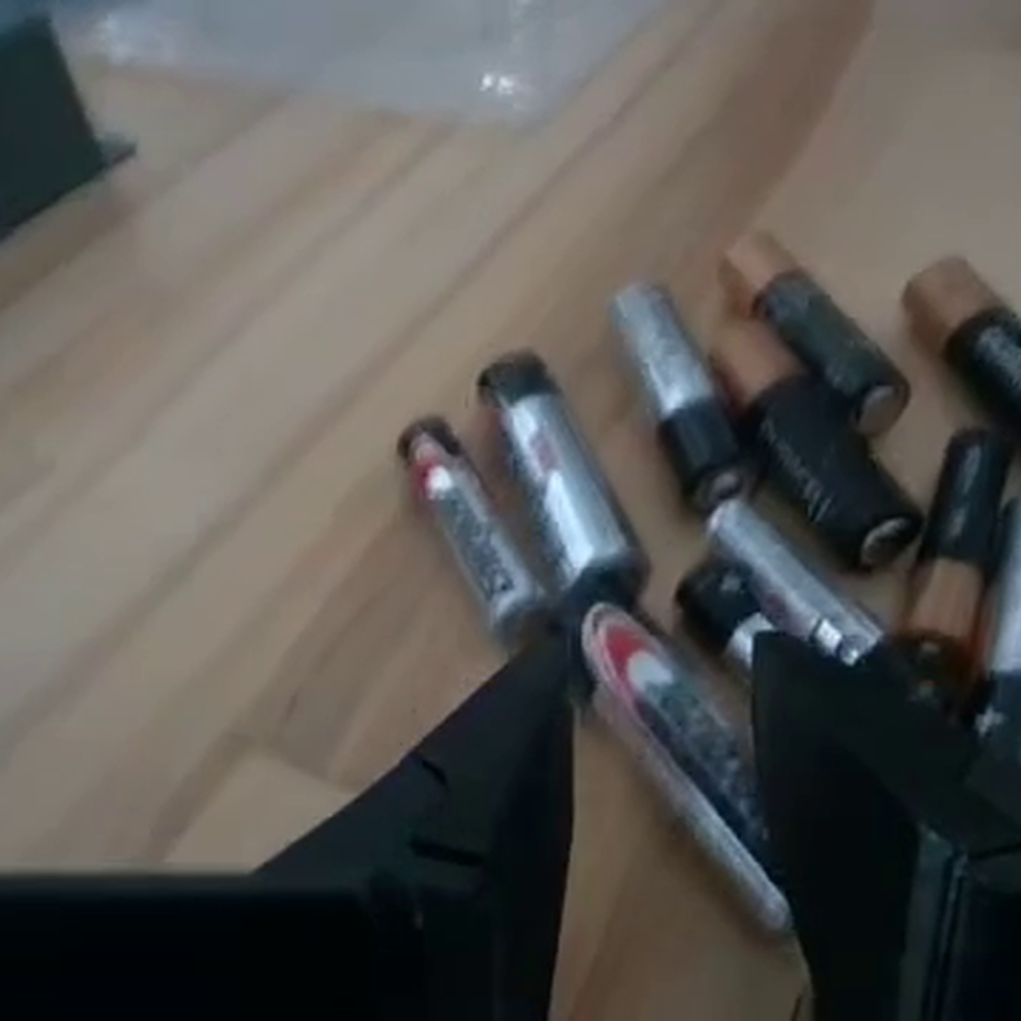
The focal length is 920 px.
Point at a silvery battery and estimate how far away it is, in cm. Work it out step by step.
Location: (594, 551)
Edges: (526, 498), (597, 462)
Size in the image = sqrt((597 - 526)^2 + (498 - 462)^2) = 80 px
True size ≈ 1.2 cm
Depth = focal length * true size / size in the image = 920 * 1.2 / 80 = 13.8 cm
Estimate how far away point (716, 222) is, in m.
0.207
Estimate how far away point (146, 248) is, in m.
0.213
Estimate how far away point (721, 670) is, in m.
0.128
